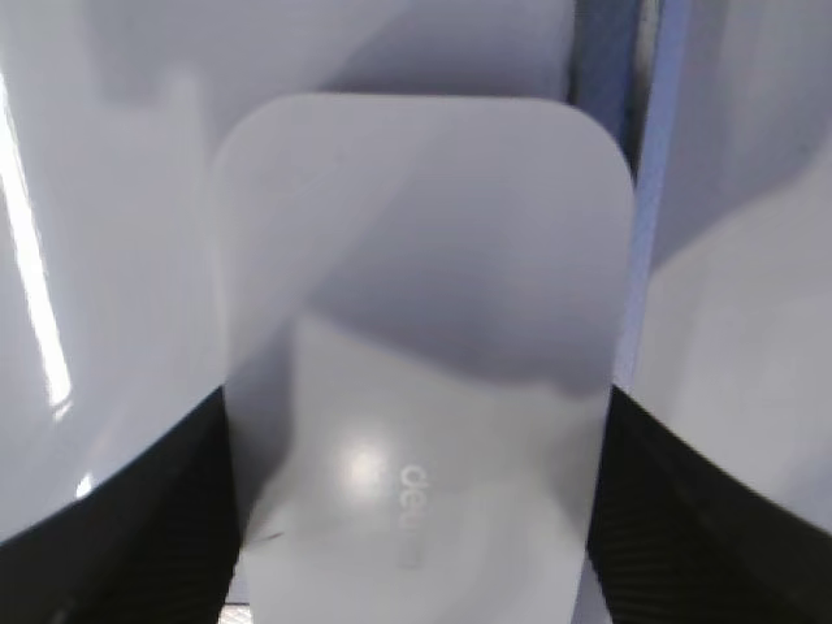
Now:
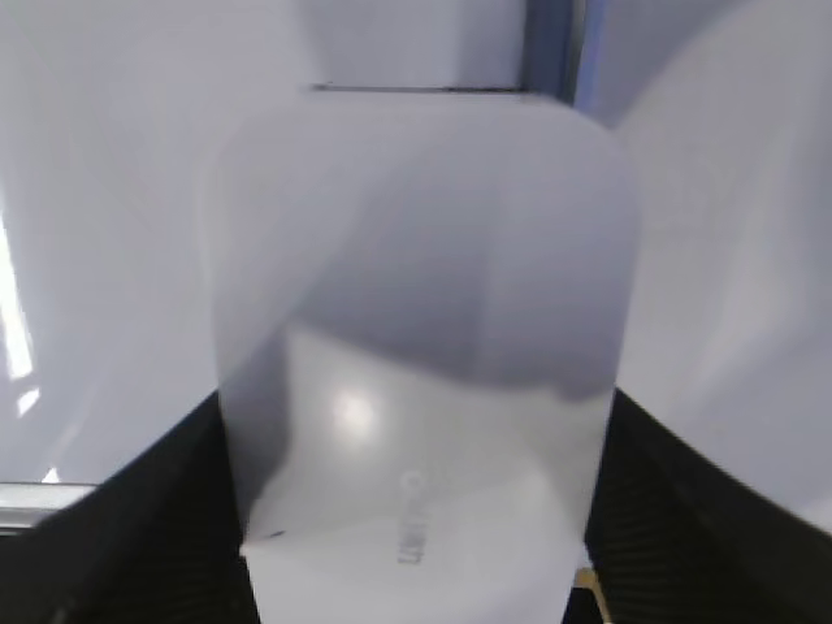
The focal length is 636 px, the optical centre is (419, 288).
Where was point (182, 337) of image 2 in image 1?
[160, 423]
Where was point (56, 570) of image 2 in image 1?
on the gripper
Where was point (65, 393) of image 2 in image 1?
[23, 490]
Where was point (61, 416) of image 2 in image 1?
[21, 517]
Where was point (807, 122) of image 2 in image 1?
out of view
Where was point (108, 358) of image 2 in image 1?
[71, 449]
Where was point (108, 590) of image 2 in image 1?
on the gripper
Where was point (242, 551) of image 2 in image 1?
moved
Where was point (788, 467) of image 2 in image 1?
out of view
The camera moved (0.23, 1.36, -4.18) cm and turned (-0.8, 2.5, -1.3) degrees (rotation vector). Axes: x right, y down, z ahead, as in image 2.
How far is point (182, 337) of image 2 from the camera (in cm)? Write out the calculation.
Match in image 1: (160, 423)
Lens distortion: small
Corrected for the turn = (160, 423) rotated by (0.8, -2.5, 1.3) degrees = (125, 410)
Parallax in y = 410 - 337 = 73 px
Pixels from centre = 410 - 288 = 122 px
Depth = (focal length * move down - pixels from centre * move ahead) / parallax = (636 * 1.36 - 122 * (-4.18)) / 73 = (864.96 - (-509.96)) / 73 = 1374.92 / 73 = 18.8 cm
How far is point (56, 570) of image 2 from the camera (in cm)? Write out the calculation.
Match in image 1: it moves with the camera, so can't triangulate
Depth ≈ 6.5 cm
